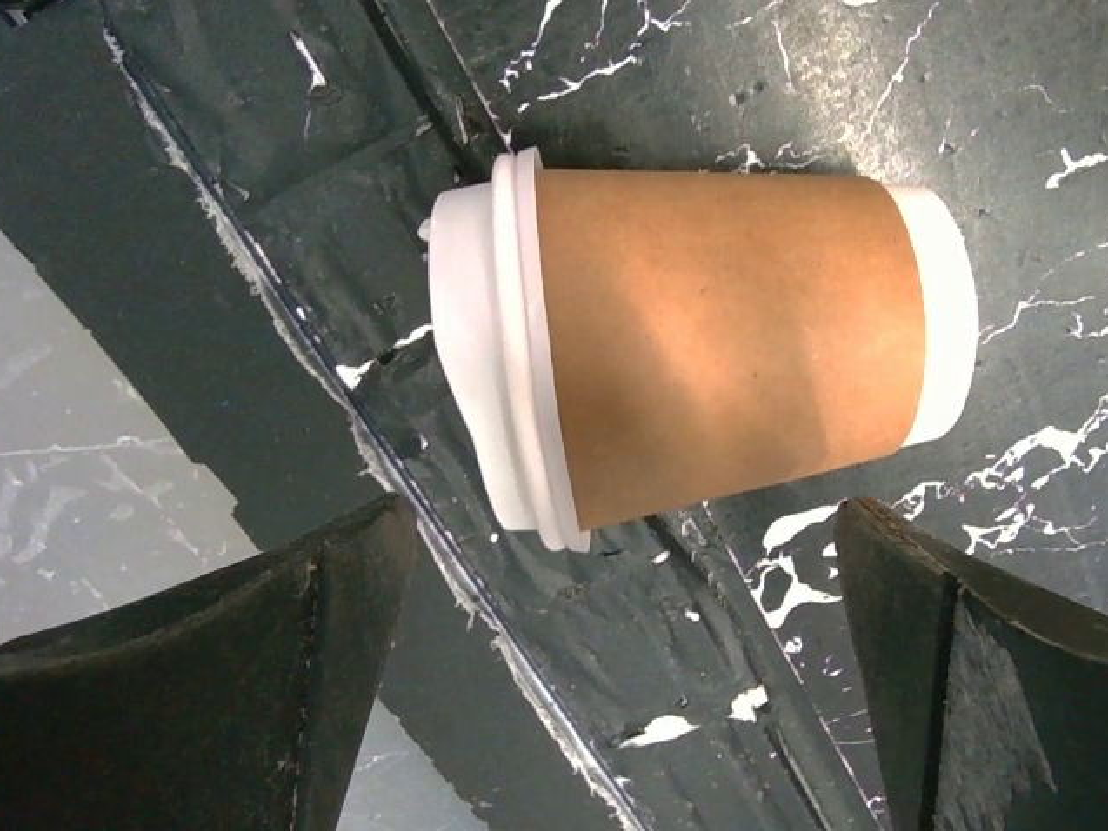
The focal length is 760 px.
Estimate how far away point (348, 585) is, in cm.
11.8
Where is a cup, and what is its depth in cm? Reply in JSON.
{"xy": [707, 325], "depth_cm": 14.0}
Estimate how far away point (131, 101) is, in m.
0.19
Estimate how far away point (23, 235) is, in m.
0.20
